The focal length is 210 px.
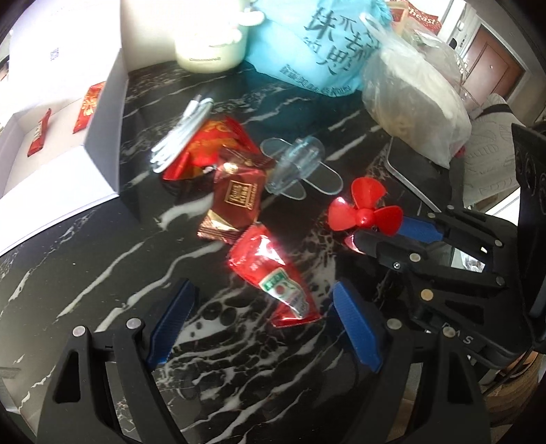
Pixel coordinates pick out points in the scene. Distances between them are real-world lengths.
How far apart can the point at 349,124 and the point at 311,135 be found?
64mm

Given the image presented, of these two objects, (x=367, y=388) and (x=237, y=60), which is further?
(x=237, y=60)

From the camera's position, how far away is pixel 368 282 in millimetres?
144

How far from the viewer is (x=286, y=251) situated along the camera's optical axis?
5.66 inches

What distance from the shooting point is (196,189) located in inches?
5.95

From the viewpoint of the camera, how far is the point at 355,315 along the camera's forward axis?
8.5cm

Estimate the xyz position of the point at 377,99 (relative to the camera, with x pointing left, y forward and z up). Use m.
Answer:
(-0.133, 0.212, 0.153)

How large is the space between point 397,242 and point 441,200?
0.15 metres

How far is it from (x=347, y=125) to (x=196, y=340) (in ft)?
0.84

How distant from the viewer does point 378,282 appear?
0.15m

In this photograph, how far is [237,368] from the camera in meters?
0.11

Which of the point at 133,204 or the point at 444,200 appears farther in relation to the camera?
the point at 444,200

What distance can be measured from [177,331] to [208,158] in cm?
11.2

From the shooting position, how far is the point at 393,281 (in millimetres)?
149

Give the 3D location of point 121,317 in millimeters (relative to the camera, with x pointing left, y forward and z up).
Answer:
(98, 102, -63)

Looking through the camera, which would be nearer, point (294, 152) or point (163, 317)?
point (163, 317)

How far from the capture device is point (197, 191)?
15.1cm

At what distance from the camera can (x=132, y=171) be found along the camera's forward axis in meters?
0.15

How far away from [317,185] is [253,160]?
0.06 m

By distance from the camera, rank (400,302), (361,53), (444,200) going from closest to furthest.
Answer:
(400,302) → (361,53) → (444,200)

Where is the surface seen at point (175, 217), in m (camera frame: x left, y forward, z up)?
(0.068, 0.139, 0.003)

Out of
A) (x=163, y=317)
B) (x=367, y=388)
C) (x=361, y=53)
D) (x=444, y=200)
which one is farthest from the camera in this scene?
(x=444, y=200)

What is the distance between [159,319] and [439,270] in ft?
0.46
